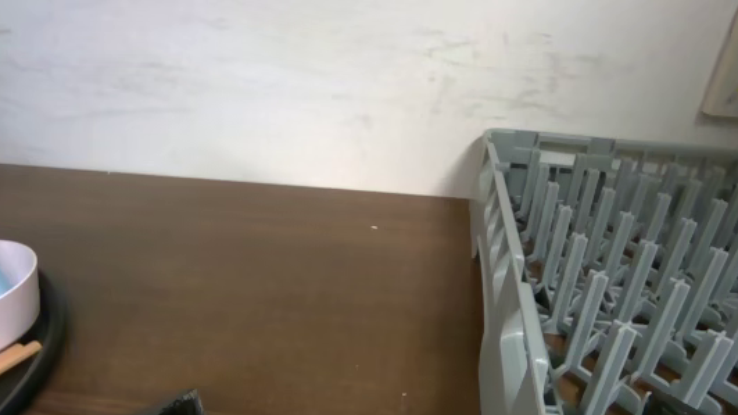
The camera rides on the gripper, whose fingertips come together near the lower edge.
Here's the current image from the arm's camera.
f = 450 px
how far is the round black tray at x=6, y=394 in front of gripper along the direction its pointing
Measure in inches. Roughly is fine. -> Something like 6 inches.
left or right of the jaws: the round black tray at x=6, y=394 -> Left, that's it.
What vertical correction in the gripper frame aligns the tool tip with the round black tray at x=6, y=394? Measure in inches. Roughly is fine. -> You'd move 5 inches down.
